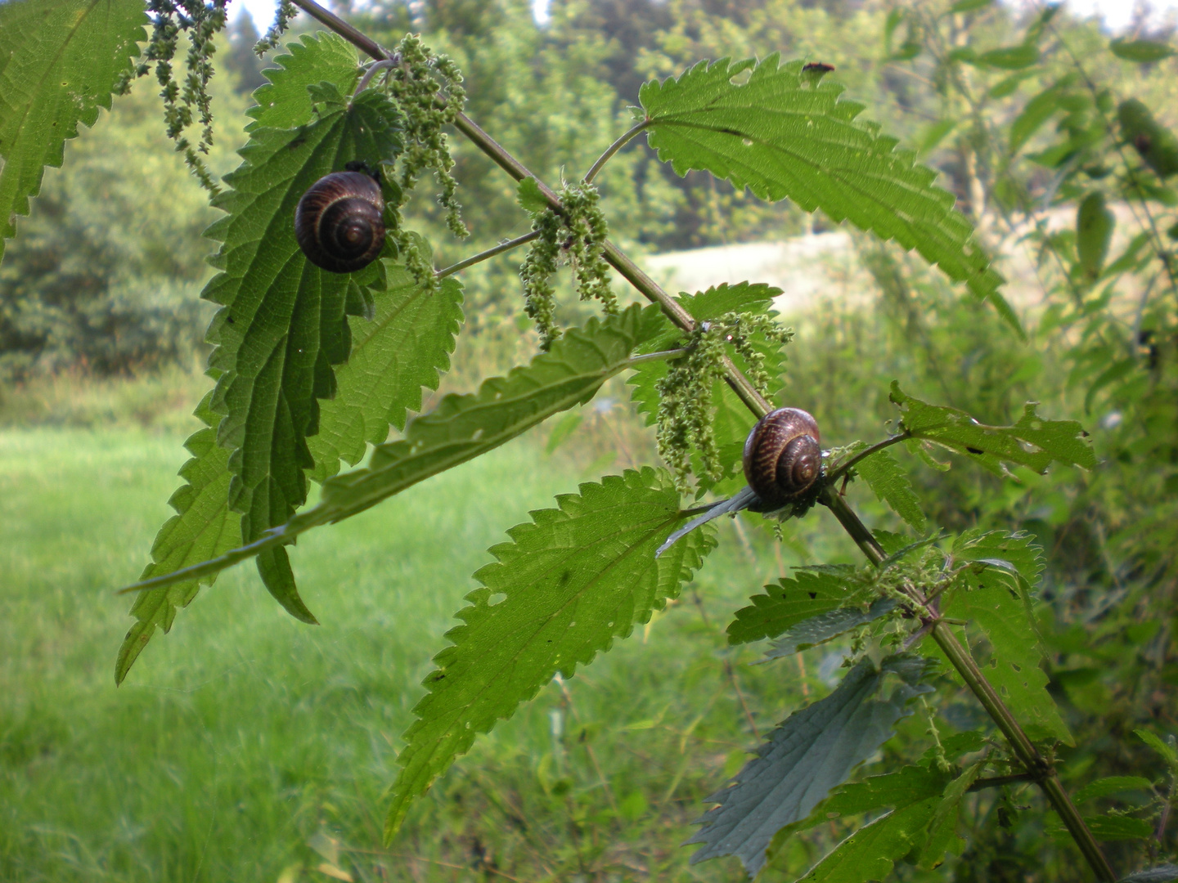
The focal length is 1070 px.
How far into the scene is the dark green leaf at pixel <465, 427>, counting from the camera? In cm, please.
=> The dark green leaf at pixel <465, 427> sits about 18.5 centimetres away.
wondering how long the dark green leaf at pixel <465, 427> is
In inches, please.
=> Best guess, 4.1 inches.
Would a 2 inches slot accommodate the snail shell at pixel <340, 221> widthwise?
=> Yep
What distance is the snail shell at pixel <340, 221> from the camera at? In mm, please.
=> Roughly 215 millimetres from the viewpoint.
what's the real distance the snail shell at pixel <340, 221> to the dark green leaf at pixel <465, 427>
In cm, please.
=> Estimated: 5.8 centimetres.
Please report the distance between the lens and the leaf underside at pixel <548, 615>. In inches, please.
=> Estimated at 10.0 inches.
